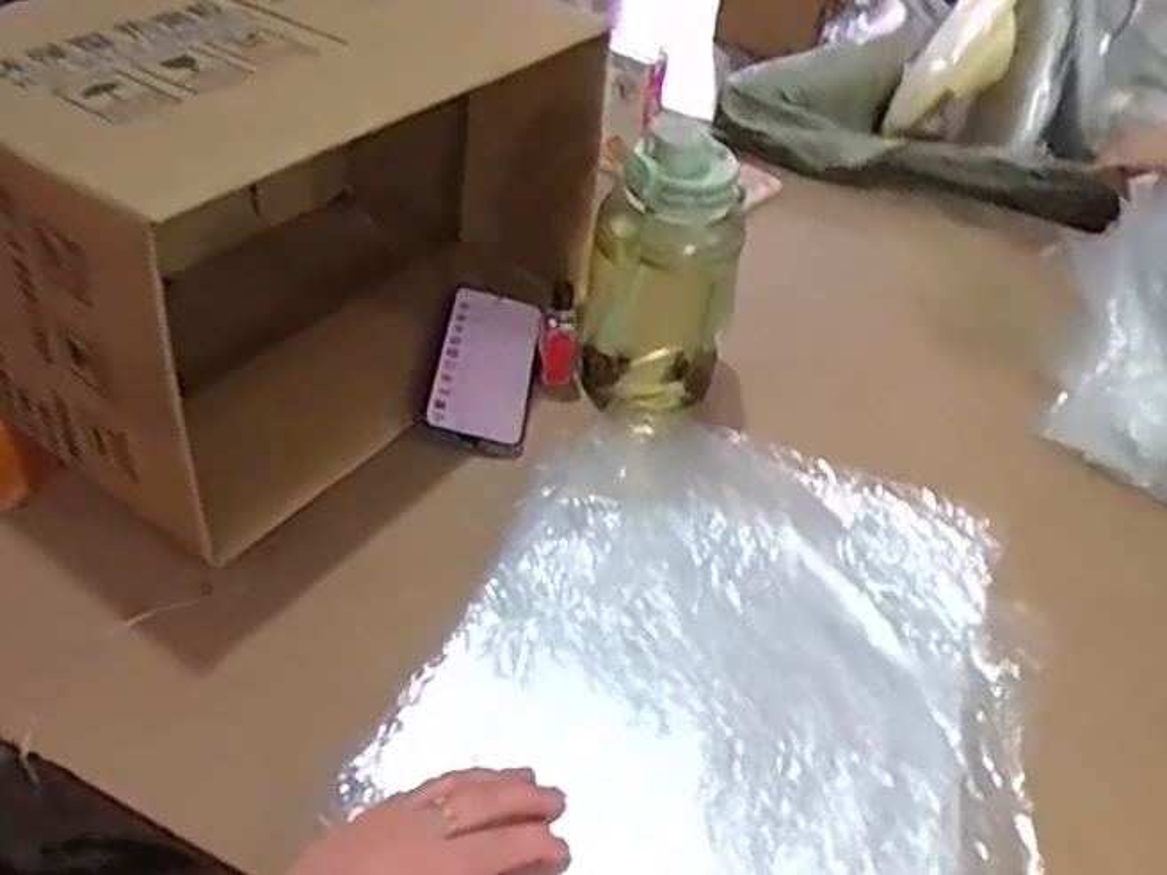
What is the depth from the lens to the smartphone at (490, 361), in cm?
80.2
